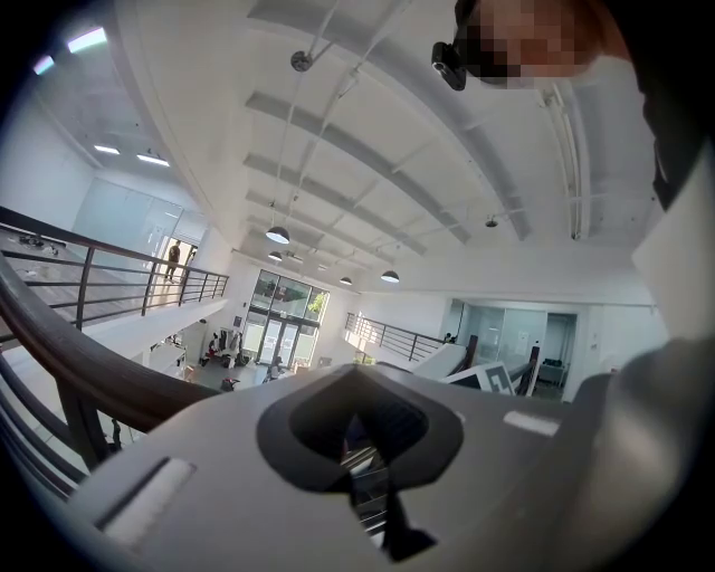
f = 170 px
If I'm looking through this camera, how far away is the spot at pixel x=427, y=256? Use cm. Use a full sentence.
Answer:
The estimated depth of the spot at pixel x=427, y=256 from the camera is 471.5 cm.
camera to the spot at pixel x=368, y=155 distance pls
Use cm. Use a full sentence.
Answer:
From where the picture was taken, the spot at pixel x=368, y=155 is about 234.1 cm away.
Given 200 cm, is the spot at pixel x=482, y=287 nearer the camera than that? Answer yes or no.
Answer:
no
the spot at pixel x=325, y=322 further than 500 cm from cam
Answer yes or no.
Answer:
yes
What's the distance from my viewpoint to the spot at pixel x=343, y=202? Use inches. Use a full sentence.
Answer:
The estimated depth of the spot at pixel x=343, y=202 from the camera is 143.9 in.
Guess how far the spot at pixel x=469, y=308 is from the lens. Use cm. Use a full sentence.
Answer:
The camera sees the spot at pixel x=469, y=308 at a depth of 466.9 cm.
